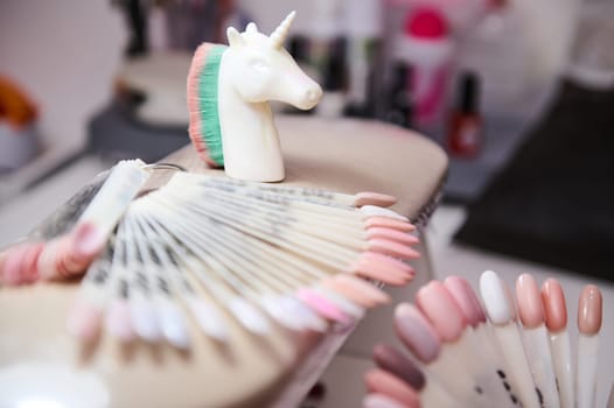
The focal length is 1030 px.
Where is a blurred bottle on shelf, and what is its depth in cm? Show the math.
Position in the image: (426, 63)
Edges: (424, 7), (430, 126)
Size in the image = sqrt((430 - 424)^2 + (126 - 7)^2) = 119 px
Physical size: about 12.2 cm
Depth = focal length * physical size / size in the image = 1030 * 12.2 / 119 = 105.6 cm
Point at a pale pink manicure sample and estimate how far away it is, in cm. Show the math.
Position in the image: (356, 290)
Edges: (325, 279), (386, 301)
Size in the image = sqrt((386 - 325)^2 + (301 - 279)^2) = 65 px
Physical size: about 3.2 cm
Depth = focal length * physical size / size in the image = 1030 * 3.2 / 65 = 50.7 cm
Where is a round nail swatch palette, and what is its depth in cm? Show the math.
Position in the image: (239, 260)
Edges: (82, 281), (414, 239)
Size in the image = sqrt((414 - 82)^2 + (281 - 239)^2) = 335 px
Physical size: about 17.0 cm
Depth = focal length * physical size / size in the image = 1030 * 17.0 / 335 = 52.3 cm
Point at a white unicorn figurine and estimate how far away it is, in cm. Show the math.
Position in the image: (245, 100)
Edges: (231, 176), (255, 25)
Size in the image = sqrt((255 - 231)^2 + (176 - 25)^2) = 153 px
Physical size: about 8.7 cm
Depth = focal length * physical size / size in the image = 1030 * 8.7 / 153 = 58.6 cm
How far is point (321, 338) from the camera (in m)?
0.503
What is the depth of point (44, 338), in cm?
48.8
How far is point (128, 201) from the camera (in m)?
0.552
